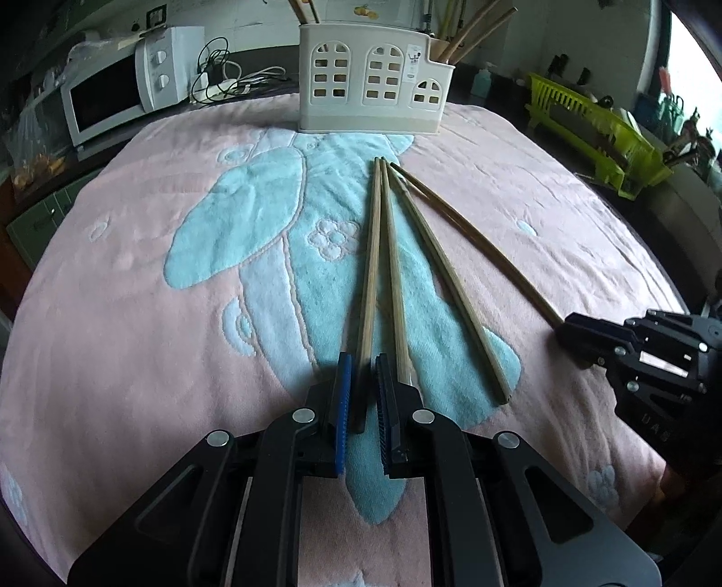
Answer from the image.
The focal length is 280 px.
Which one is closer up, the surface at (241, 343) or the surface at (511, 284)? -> surface at (241, 343)
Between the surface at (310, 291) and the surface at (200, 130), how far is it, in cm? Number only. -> 35.3
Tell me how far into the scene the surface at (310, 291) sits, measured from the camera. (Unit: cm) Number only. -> 15.4
